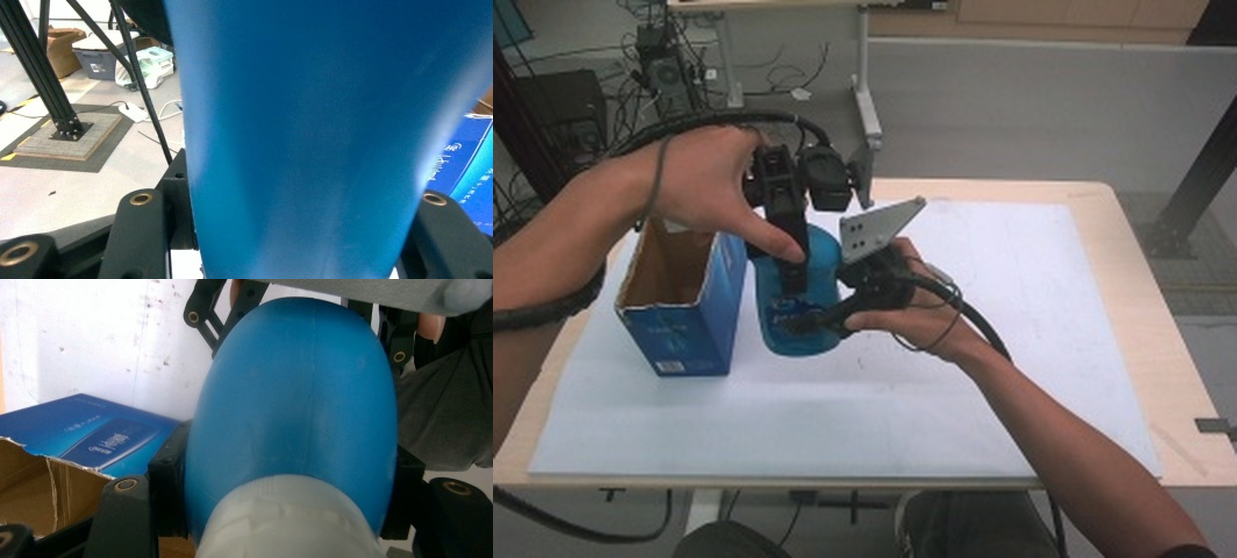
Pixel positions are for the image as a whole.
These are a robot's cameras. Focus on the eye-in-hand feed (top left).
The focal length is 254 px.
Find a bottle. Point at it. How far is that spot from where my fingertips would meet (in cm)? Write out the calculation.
Where the fingertips would meet: at (265, 153), depth ≈ 11.2 cm
Bottle: at (324, 127), depth ≈ 4.2 cm
Forward = object depth − fingertip depth = 4.2 − 11.2 = -7.0 cm
Right of the fingertips ≈ 0.4 cm
Down from the fingertips ≈ -0.9 cm
Distance = √(forward² + right² + down²) = √((-7.0)² + 0.4² + (-0.9)²) = 7.1 cm
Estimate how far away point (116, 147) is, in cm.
144.3
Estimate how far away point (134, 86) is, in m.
2.012
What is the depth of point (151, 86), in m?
2.005
